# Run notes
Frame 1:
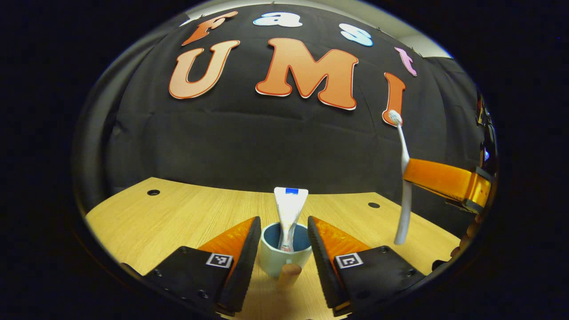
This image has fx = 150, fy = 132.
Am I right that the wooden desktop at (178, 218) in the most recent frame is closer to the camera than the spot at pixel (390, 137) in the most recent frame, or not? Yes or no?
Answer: yes
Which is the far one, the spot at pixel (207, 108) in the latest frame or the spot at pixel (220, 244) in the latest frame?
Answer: the spot at pixel (207, 108) in the latest frame
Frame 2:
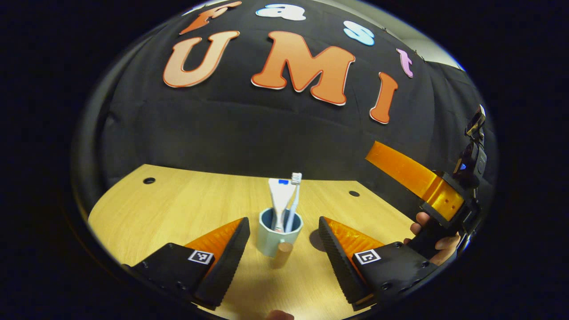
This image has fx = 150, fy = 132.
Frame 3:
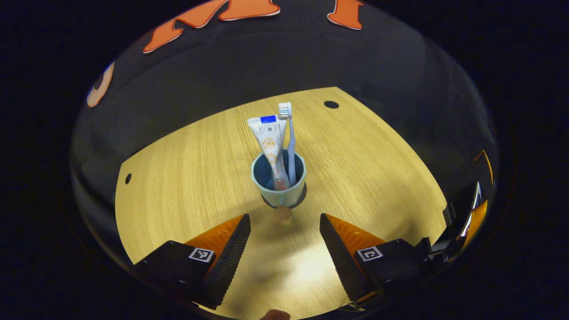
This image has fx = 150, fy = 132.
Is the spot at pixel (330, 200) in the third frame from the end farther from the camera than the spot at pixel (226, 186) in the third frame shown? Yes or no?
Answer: yes
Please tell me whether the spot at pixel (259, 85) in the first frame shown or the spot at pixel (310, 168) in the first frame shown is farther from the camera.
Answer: the spot at pixel (310, 168) in the first frame shown
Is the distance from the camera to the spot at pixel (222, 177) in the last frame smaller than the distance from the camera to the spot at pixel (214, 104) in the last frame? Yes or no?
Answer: yes
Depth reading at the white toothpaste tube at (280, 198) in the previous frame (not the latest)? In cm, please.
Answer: 24.0 centimeters
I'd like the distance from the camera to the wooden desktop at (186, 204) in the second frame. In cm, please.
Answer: 33.7 centimeters
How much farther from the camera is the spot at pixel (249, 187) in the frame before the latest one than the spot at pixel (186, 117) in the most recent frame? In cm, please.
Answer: 15.1 centimeters
